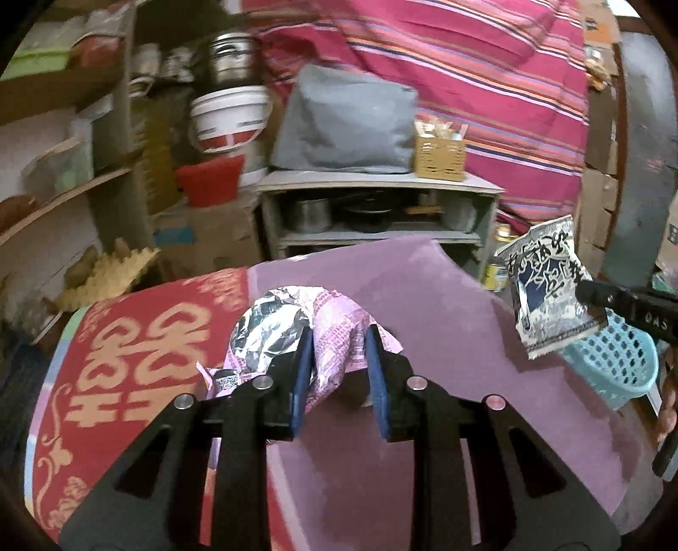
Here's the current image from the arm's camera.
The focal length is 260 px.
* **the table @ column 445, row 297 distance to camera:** 34.0 cm
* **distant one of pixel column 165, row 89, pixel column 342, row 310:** pixel column 165, row 89
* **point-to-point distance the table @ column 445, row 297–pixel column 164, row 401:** 37.1 cm
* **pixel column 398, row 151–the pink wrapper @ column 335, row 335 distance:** 75.8 cm
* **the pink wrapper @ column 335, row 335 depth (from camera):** 10.9 cm
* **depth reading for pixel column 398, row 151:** 73.1 cm
